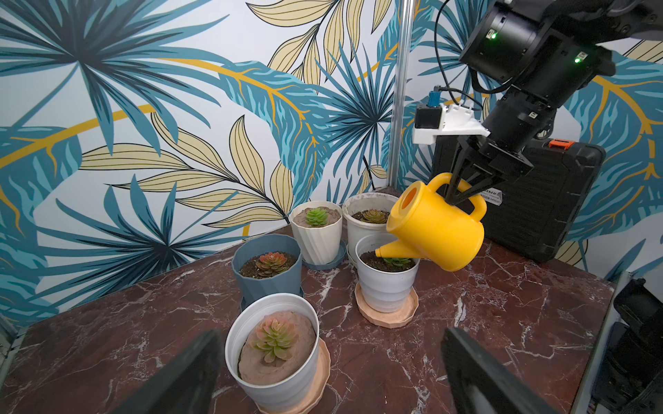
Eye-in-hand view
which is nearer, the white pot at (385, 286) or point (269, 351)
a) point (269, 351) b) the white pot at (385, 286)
a
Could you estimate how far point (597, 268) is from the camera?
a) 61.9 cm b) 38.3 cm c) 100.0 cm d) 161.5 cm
a
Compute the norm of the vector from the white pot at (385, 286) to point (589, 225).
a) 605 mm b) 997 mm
a
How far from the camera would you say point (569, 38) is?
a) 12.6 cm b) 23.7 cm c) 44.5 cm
b
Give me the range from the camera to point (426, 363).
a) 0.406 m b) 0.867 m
a
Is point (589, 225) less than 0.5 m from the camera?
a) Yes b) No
b
